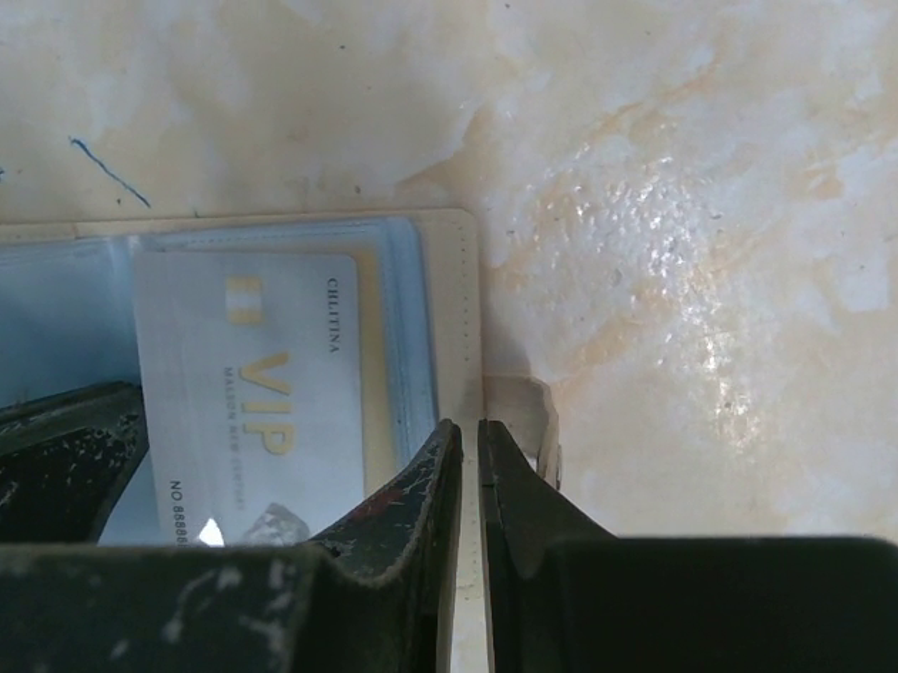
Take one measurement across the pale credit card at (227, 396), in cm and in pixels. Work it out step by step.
Real size ≈ 5.3 cm
Edge pixels: (145, 399), (360, 393)
Apparent size = √((360 - 145)² + (399 - 393)²) = 215 px
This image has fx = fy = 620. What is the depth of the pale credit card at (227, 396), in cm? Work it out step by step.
Distance = focal length · real size / apparent size = 620 · 5.3 / 215 = 15.3 cm
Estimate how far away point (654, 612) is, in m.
0.032
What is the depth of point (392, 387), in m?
0.153
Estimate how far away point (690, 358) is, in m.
0.154
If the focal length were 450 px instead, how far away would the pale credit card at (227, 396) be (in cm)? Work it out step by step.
Distance = focal length · real size / apparent size = 450 · 5.3 / 215 = 11.1 cm
